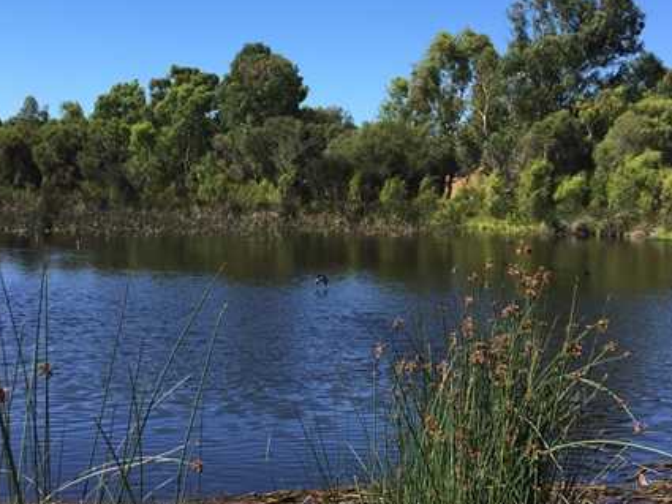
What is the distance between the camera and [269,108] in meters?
59.7

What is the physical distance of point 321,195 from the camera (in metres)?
49.3

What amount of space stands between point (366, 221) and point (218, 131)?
18238 millimetres

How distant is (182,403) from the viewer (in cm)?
973

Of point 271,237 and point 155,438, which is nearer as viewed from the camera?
point 155,438

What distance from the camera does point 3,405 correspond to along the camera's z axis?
2.90m

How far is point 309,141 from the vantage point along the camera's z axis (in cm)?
4986

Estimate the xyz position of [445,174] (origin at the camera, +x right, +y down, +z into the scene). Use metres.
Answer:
(6.38, -4.53, 54.30)

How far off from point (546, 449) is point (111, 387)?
749 centimetres

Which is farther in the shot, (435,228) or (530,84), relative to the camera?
(530,84)

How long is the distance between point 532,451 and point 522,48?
57.2 m

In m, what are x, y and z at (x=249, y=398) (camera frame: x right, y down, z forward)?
(-0.96, 1.62, 10.17)

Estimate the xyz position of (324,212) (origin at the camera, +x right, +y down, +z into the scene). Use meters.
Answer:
(-0.57, -2.00, 46.92)

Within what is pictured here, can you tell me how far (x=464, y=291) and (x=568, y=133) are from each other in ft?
109

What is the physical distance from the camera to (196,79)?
68.2 metres

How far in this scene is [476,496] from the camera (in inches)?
129

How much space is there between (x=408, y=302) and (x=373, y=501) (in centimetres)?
1437

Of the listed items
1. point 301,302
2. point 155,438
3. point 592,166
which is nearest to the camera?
point 155,438

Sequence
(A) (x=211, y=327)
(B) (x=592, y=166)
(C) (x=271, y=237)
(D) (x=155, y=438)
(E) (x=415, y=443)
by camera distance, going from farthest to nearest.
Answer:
(B) (x=592, y=166), (C) (x=271, y=237), (A) (x=211, y=327), (D) (x=155, y=438), (E) (x=415, y=443)

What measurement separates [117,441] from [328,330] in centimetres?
779

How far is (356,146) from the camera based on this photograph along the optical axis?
165ft

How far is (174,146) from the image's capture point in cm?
5633

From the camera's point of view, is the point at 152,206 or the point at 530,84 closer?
the point at 152,206
